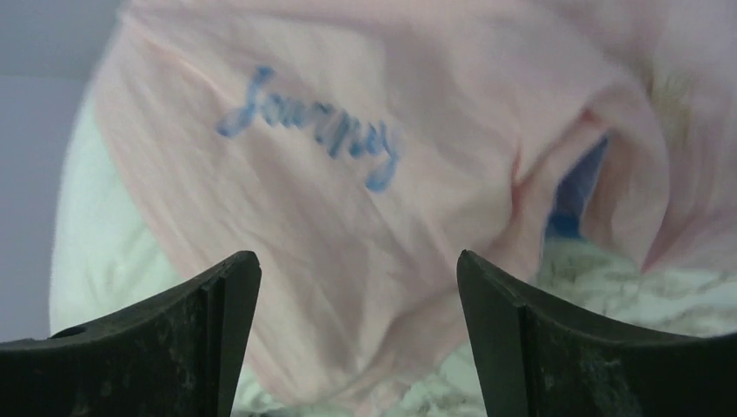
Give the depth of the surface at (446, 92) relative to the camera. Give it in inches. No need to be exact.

Approx. 8 in

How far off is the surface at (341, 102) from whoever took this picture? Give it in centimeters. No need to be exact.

Approx. 22 cm

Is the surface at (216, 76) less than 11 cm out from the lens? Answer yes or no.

No

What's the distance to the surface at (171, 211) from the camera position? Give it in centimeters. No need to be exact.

Approx. 23 cm

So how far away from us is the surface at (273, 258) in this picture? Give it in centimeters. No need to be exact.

Approx. 22 cm

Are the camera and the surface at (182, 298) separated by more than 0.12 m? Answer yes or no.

No

